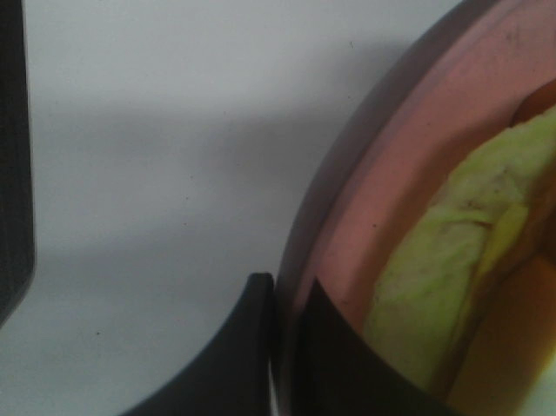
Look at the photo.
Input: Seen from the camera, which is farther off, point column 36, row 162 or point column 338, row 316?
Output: Point column 36, row 162.
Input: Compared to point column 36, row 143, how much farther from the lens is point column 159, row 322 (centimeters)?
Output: 6 centimetres.
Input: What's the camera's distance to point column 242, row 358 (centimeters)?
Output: 8 centimetres.
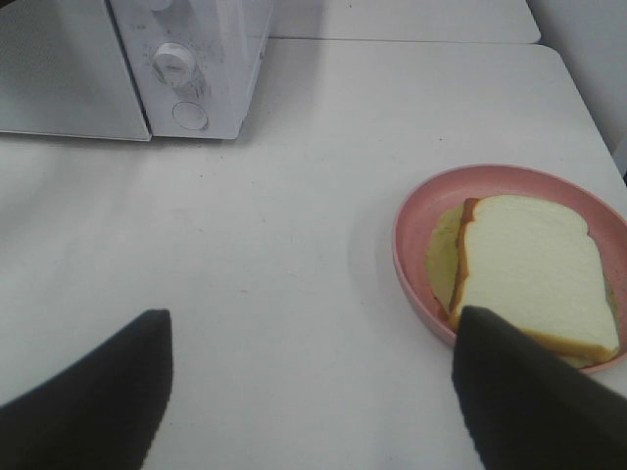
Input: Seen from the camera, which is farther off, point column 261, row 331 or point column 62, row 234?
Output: Point column 62, row 234.
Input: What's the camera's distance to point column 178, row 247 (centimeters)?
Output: 45 centimetres.
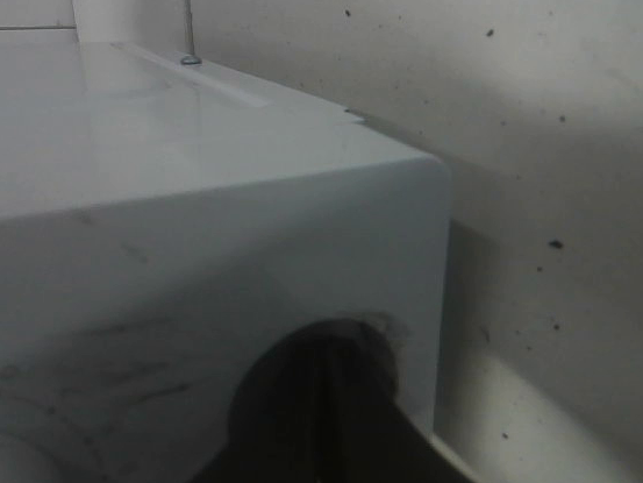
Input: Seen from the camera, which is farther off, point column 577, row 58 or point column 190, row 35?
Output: Point column 190, row 35.
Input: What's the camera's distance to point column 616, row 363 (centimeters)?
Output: 10 centimetres.
